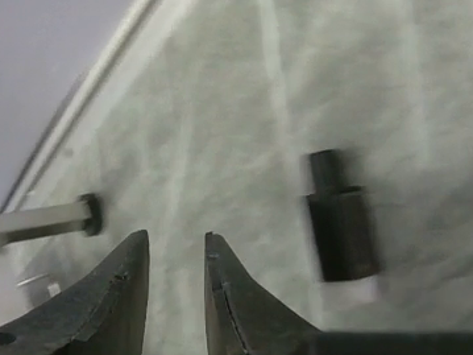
How big is the black cap at x=341, y=217 along its longest side in mm?
Answer: 35 mm
Estimate the black cap at x=341, y=217's real width, not how big it looks in the image. [mm]
Answer: 16 mm
What depth would a depth sensor at the camera report for the black cap at x=341, y=217 in mm?
Answer: 133 mm
